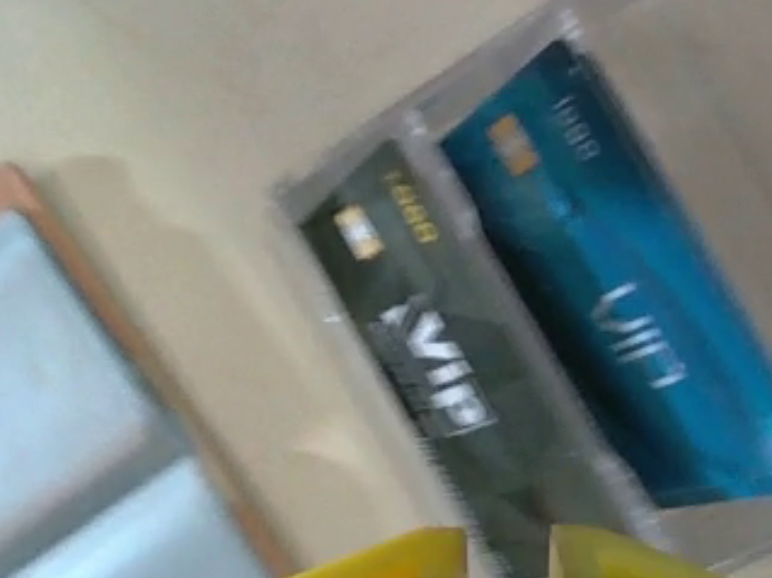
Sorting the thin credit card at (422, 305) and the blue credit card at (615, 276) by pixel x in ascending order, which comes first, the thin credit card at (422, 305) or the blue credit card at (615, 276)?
The thin credit card.
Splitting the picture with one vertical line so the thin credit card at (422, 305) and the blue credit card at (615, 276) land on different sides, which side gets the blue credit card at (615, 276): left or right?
Right.
